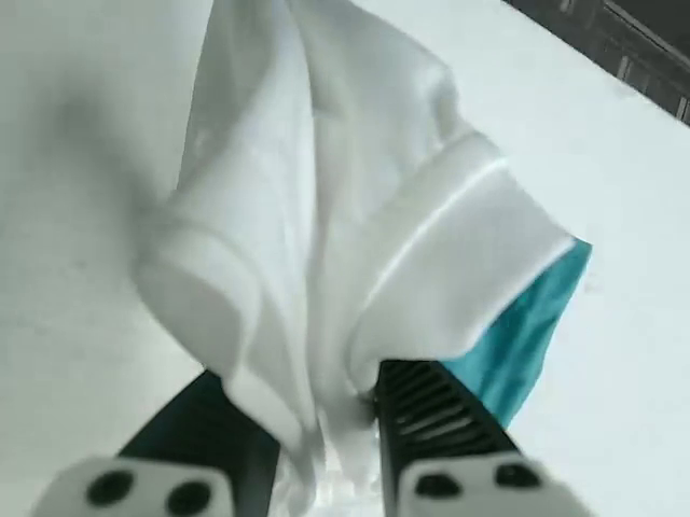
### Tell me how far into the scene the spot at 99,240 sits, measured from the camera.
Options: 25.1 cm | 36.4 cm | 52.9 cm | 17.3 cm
25.1 cm

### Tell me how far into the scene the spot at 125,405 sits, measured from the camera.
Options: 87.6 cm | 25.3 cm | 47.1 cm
25.3 cm

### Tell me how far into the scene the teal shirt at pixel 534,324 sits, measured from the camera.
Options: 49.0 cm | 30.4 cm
30.4 cm

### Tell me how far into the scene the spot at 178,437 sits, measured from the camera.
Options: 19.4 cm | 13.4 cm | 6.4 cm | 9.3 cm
9.3 cm

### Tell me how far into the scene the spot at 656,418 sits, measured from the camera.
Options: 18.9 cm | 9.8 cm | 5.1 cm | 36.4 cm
36.4 cm

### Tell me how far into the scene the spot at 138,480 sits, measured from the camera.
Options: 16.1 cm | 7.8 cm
7.8 cm

